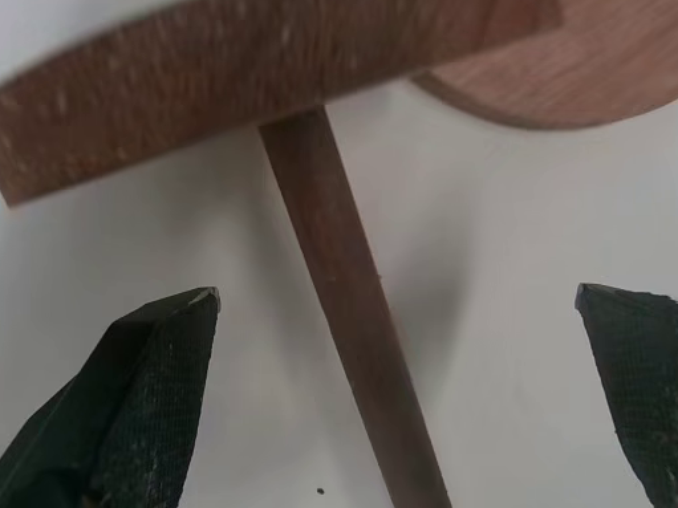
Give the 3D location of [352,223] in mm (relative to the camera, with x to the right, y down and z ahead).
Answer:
(2, -5, 94)

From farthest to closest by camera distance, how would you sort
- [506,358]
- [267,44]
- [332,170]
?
[506,358] → [332,170] → [267,44]

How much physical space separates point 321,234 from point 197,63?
3.5 centimetres

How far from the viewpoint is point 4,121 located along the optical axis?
77 millimetres

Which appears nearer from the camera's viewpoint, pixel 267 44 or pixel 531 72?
pixel 267 44

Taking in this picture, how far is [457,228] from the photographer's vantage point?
14.5cm

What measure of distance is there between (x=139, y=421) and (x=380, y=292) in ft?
0.164

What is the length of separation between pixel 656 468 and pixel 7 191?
0.107 meters

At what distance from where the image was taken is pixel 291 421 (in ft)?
0.466

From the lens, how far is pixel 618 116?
13.6cm

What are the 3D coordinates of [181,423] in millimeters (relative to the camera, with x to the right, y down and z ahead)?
(-24, 26, 81)

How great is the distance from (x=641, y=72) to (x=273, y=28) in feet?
0.367

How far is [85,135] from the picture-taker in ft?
0.247

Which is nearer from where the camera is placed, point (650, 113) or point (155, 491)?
point (155, 491)

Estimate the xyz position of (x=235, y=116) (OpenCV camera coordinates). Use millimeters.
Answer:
(-14, -19, 74)

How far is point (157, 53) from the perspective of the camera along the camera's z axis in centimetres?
7.0

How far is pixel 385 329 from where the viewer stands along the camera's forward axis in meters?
0.103

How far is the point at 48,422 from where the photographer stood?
0.202ft

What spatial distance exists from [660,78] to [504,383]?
0.310 ft

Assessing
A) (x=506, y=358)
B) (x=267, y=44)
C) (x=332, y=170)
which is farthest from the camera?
(x=506, y=358)

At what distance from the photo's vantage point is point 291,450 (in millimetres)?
143

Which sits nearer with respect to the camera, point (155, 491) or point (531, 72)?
point (155, 491)
